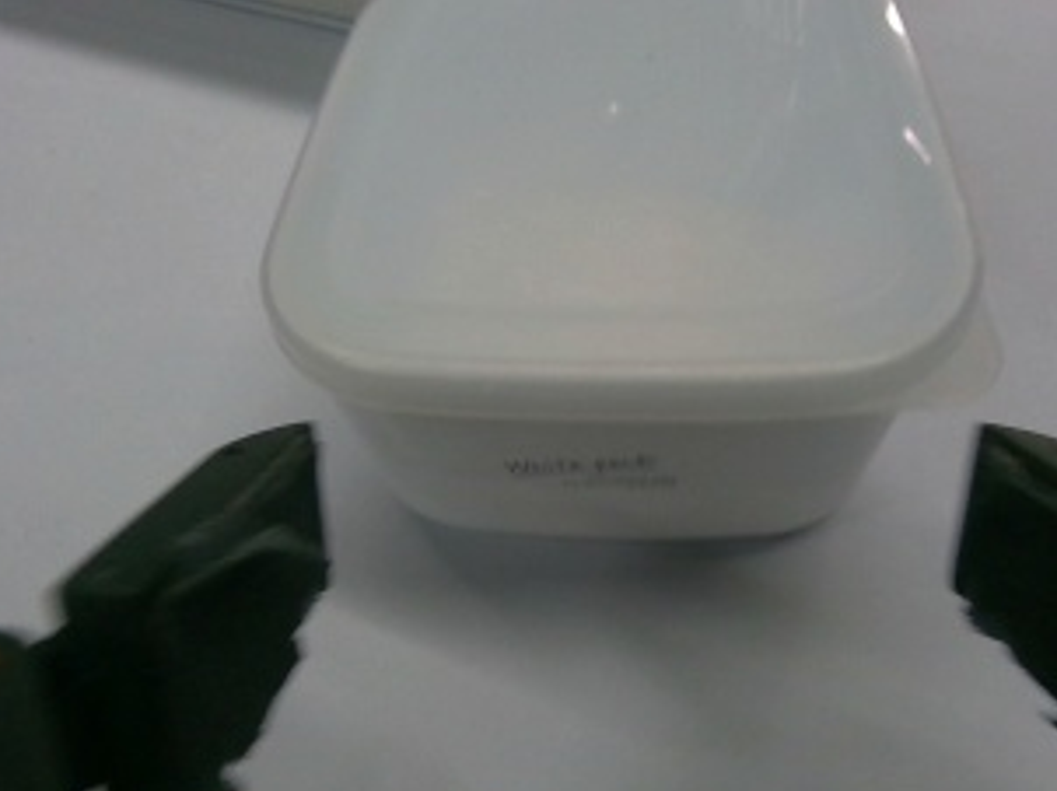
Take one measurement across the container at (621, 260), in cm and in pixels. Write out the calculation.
Actual size ~ 11.1 cm
Edge pixels: (264, 267), (981, 267)
Apparent size = 981 - 264 = 717 px
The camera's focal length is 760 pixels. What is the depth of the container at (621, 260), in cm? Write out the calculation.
Depth = focal length * actual size / apparent size = 760 * 11.1 / 717 = 11.8 cm
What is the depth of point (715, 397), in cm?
10.7
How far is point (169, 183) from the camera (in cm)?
24.1
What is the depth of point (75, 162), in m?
0.250
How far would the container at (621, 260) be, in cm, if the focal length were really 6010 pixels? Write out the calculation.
Depth = focal length * actual size / apparent size = 6010 * 11.1 / 717 = 93.0 cm
